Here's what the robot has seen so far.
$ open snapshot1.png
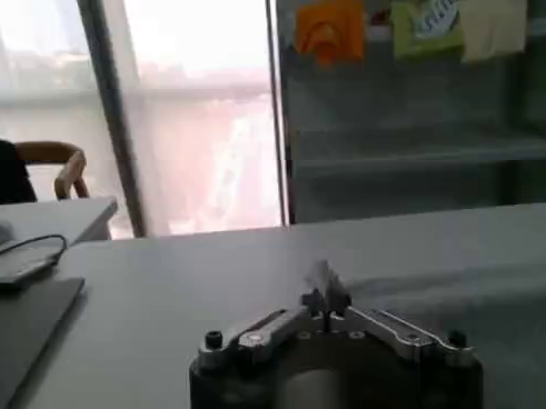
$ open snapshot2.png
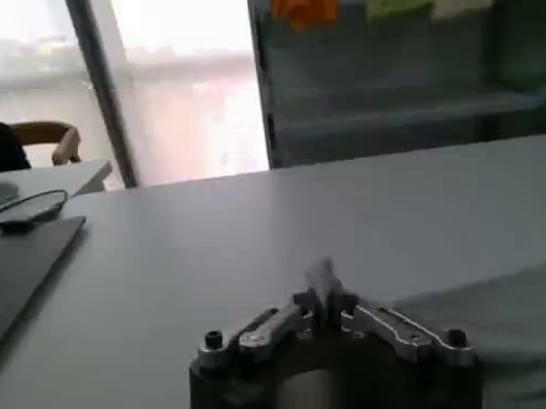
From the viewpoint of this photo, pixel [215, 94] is 165 cm away.
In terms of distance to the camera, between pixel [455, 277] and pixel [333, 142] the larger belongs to pixel [333, 142].
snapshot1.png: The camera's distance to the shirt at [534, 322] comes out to 33 cm.
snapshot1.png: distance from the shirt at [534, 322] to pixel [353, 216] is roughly 120 cm
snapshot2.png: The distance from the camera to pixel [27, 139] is 158 cm.
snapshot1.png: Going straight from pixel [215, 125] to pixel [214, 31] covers 37 cm.
